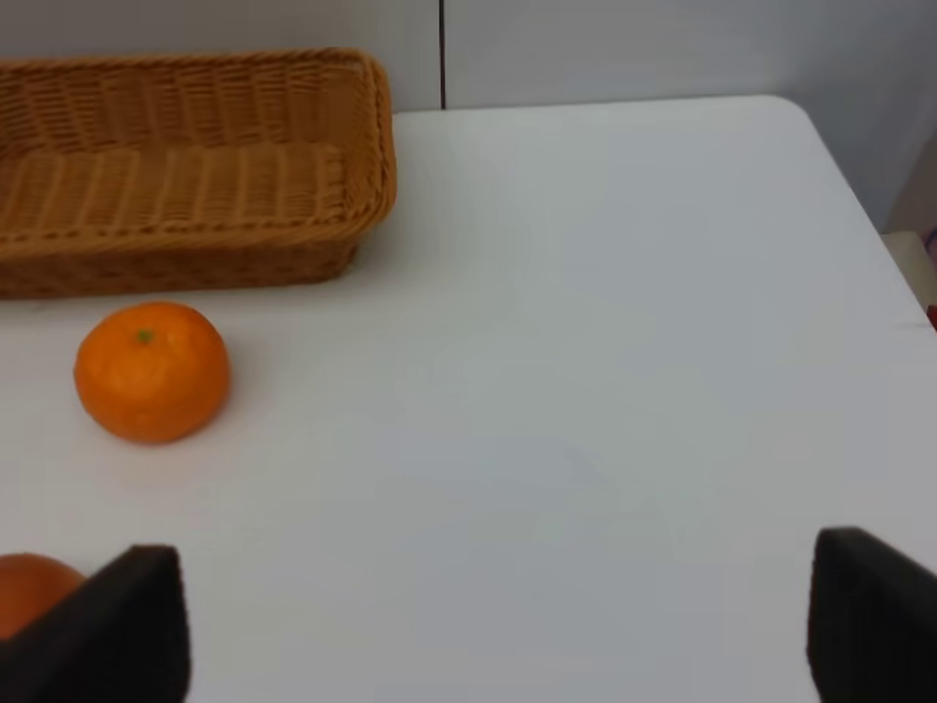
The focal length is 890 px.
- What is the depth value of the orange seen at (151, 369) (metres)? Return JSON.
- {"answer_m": 0.428}
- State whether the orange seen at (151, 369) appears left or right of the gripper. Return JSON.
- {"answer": "left"}
